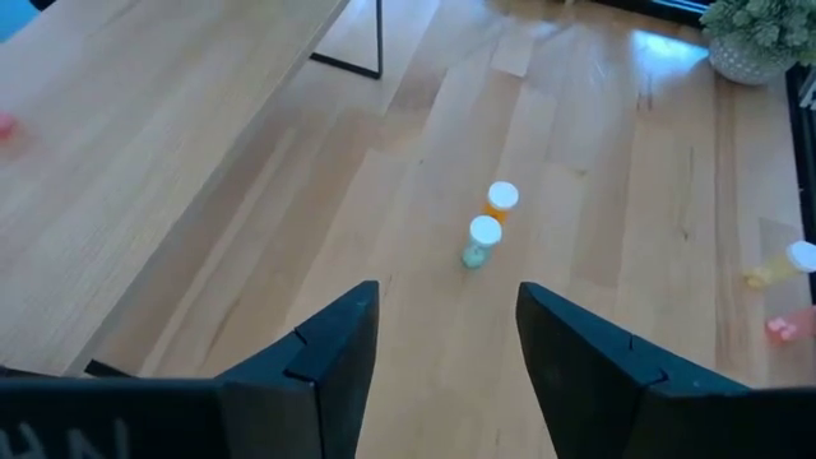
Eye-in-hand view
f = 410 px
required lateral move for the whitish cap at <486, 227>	Right.
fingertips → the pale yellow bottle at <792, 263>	41.2 cm.
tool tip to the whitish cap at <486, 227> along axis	23.7 cm.
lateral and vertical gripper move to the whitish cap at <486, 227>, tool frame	Right by 5.3 cm, then down by 6.0 cm.
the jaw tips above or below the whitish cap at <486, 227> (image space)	Below.
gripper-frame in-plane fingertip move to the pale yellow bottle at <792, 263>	Right by 32.6 cm, then down by 9.3 cm.
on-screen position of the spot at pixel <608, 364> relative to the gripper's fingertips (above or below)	Below.
